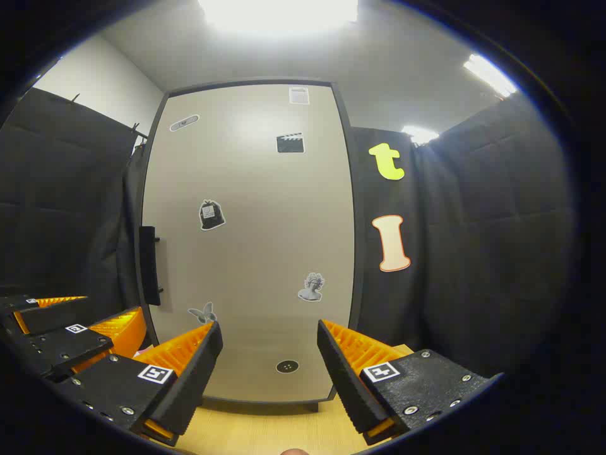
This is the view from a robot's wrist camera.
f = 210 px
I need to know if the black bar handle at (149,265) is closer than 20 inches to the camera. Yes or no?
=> Yes
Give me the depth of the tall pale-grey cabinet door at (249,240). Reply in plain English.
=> The depth of the tall pale-grey cabinet door at (249,240) is 11.5 inches.
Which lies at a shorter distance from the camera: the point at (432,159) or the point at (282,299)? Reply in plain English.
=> Checking the point at (432,159) against the point at (282,299), the one with less depth is the point at (282,299).
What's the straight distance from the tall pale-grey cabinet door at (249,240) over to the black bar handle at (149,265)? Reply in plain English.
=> The real-world distance between the tall pale-grey cabinet door at (249,240) and the black bar handle at (149,265) is approximately 6.6 inches.
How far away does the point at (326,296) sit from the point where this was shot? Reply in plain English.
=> Relative to the camera, the point at (326,296) sits at a depth of 11.7 inches.
